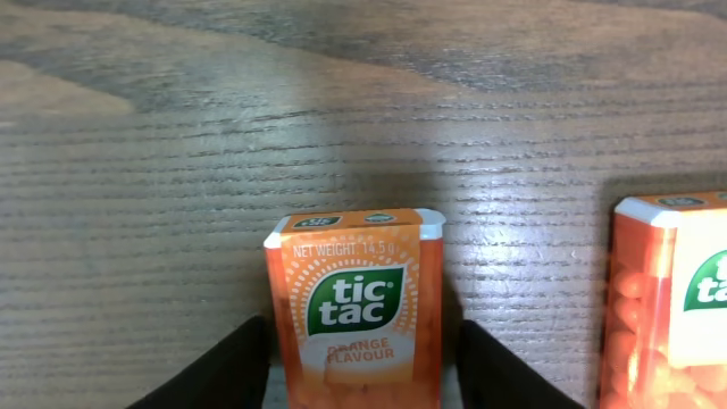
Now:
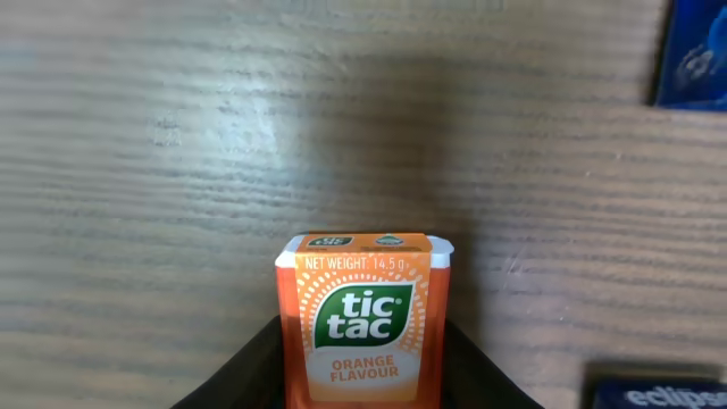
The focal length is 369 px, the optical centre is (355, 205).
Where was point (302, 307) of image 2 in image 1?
moved
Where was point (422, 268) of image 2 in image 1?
moved
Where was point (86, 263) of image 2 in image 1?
out of view
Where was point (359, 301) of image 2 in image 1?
moved
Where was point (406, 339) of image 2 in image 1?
moved
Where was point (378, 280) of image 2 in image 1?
moved
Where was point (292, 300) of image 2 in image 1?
moved
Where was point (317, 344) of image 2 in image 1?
moved
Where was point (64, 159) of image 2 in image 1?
out of view
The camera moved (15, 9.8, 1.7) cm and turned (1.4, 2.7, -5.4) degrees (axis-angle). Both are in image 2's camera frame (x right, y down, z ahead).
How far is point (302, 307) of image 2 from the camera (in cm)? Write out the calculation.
Same point in image 1: it moved, so can't triangulate
Depth ≈ 7.3 cm
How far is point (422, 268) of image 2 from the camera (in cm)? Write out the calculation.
Same point in image 1: it moved, so can't triangulate
Depth ≈ 7.1 cm
